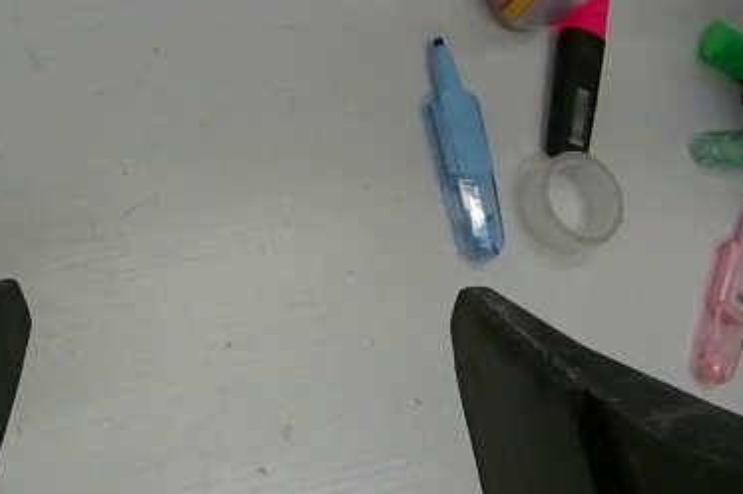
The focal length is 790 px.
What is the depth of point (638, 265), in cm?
42.2
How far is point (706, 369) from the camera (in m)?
0.414
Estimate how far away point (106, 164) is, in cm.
34.2
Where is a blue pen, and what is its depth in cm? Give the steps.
Position in the image: (453, 116)
Edges: (435, 41), (488, 258)
Size in the image = √((488 − 435)² + (258 − 41)²) = 223 px
Actual size ≈ 11.4 cm
Depth = focal length × actual size ÷ size in the image = 790 × 11.4 ÷ 223 = 40.4 cm
